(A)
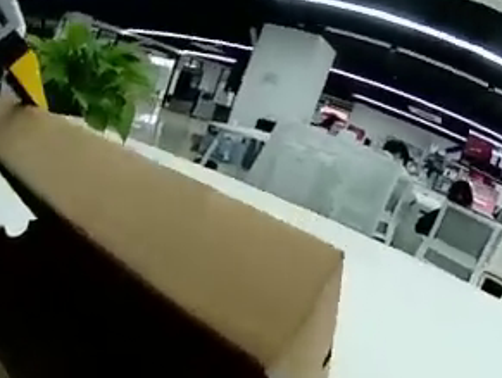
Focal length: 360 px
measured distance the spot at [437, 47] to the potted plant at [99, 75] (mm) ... 4590
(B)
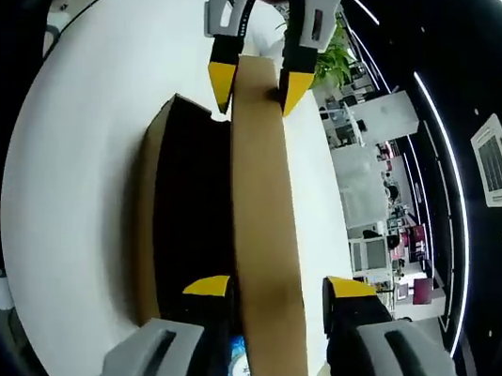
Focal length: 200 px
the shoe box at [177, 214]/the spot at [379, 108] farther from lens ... spot at [379, 108]
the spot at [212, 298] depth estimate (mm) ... 79
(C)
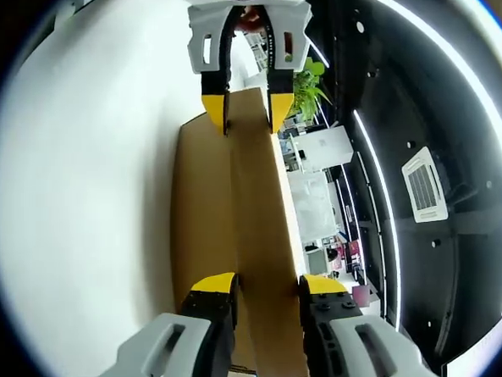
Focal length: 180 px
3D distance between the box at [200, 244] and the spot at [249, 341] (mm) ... 84
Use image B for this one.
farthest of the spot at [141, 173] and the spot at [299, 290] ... spot at [141, 173]
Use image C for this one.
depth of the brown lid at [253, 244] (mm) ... 111
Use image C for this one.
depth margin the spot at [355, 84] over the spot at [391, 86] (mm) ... 1151
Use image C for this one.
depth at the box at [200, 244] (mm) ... 135
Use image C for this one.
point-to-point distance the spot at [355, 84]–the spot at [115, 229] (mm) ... 4464
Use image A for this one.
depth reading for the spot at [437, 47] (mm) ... 4053
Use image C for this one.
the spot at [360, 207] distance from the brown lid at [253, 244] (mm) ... 5787
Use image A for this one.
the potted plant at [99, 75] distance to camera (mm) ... 713
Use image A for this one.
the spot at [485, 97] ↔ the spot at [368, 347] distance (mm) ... 5763
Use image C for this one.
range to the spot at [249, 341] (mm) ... 87
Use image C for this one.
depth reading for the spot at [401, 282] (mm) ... 2495
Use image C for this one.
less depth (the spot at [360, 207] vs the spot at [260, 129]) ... spot at [260, 129]
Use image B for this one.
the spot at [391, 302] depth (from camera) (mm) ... 2267
